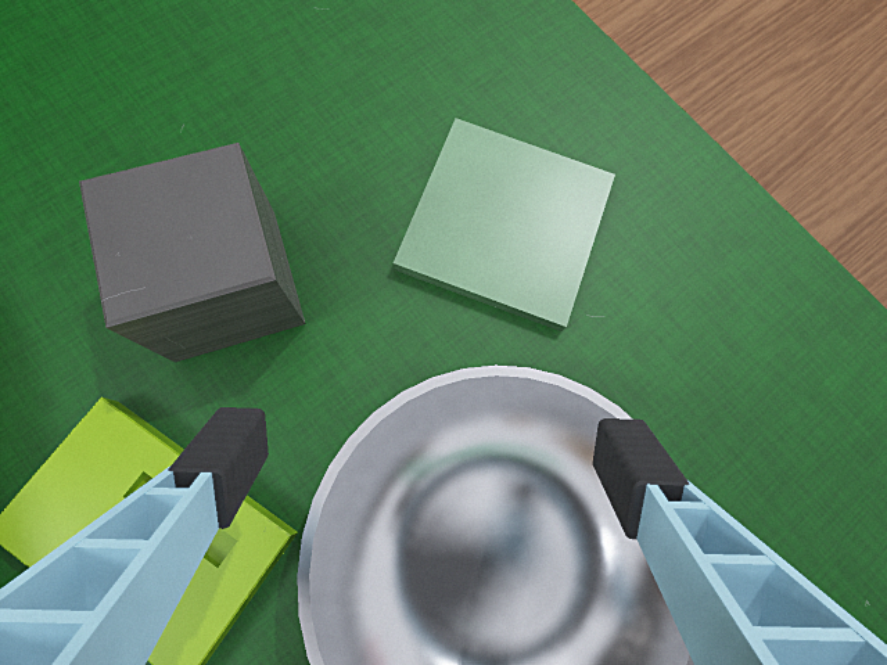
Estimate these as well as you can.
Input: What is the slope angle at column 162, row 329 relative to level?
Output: 90 degrees
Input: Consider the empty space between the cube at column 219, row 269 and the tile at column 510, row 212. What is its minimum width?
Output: 3.4 cm
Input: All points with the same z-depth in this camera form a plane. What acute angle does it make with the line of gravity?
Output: 74 degrees
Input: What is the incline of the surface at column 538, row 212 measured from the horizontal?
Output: 0 degrees
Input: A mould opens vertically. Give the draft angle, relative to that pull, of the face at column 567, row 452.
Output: 51 degrees
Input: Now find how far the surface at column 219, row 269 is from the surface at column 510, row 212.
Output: 10.0 cm
